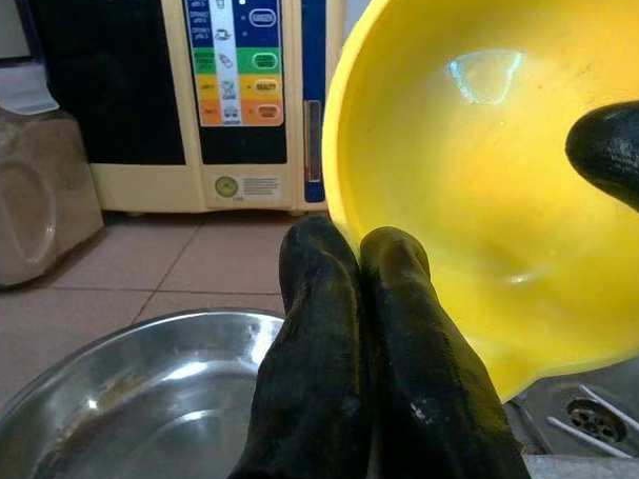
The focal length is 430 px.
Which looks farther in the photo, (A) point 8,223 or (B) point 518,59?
(A) point 8,223

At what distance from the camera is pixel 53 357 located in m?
0.249

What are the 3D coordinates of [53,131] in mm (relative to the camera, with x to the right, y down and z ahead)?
(-186, -76, 300)

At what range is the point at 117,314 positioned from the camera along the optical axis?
284 millimetres

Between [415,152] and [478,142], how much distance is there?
0.022m

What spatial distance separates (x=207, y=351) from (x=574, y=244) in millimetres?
182

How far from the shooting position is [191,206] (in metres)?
0.372

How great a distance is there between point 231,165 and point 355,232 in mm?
268

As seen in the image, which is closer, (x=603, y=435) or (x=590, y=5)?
(x=590, y=5)

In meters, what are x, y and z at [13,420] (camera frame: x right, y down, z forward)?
(-0.125, 0.074, 0.176)

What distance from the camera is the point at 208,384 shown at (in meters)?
0.226

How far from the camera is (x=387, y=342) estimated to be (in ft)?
0.211

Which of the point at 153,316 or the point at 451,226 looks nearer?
the point at 451,226

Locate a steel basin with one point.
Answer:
(136,410)

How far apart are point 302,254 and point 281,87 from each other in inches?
10.61

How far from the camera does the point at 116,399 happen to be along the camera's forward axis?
20.5 centimetres

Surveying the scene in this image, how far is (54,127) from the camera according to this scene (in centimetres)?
30.1

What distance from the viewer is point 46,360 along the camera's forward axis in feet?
0.811
